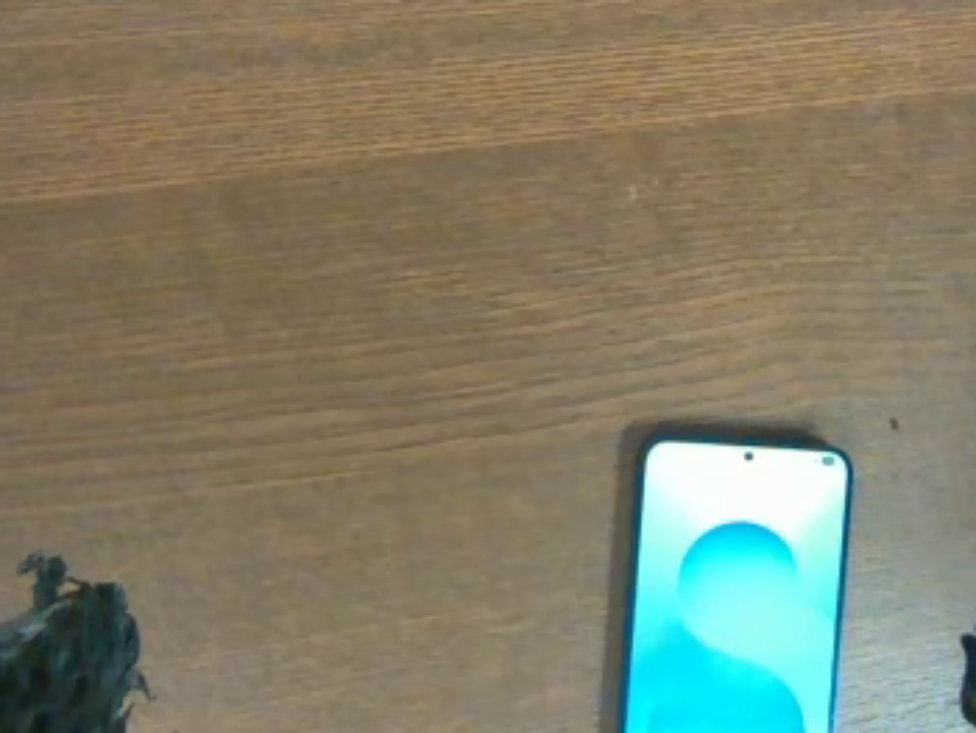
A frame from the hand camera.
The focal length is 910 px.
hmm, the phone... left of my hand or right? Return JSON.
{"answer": "right"}

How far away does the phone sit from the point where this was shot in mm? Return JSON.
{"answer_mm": 318}

